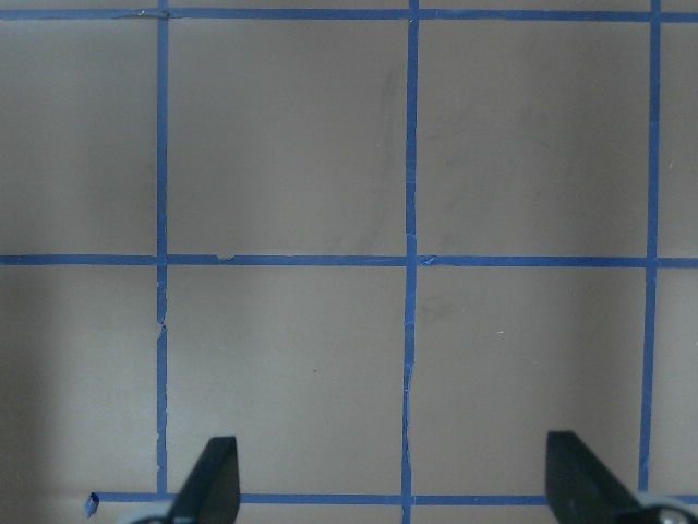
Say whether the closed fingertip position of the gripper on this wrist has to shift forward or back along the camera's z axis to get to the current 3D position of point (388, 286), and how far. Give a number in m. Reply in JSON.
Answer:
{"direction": "forward", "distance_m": 0.333}

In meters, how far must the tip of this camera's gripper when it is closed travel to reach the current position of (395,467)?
0.369

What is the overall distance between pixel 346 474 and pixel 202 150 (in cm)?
34.7

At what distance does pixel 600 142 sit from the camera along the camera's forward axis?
488 mm

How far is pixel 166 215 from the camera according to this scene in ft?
1.609

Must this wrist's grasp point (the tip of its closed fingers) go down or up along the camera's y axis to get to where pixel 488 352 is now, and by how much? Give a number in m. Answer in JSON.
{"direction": "down", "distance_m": 0.028}

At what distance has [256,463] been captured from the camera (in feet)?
1.636

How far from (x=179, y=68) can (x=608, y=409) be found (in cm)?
53.4

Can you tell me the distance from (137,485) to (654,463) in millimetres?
512

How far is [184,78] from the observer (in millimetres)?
487

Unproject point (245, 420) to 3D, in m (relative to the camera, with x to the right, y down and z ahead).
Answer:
(-0.103, 0.154, 0.497)

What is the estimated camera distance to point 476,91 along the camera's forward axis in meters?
0.487

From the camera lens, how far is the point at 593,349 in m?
0.495

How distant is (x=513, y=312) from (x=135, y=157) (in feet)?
1.298

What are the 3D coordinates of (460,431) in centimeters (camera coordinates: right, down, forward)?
(10.8, 16.5, 49.8)

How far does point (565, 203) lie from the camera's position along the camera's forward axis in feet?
1.609

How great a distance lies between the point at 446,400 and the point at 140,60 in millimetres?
443

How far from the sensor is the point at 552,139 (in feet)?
1.602

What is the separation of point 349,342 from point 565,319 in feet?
0.696

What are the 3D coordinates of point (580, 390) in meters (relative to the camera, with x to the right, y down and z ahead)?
(0.226, 0.124, 0.497)

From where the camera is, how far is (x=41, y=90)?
0.487m

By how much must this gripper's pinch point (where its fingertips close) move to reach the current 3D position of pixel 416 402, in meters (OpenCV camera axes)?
(0.052, 0.078, 0.337)
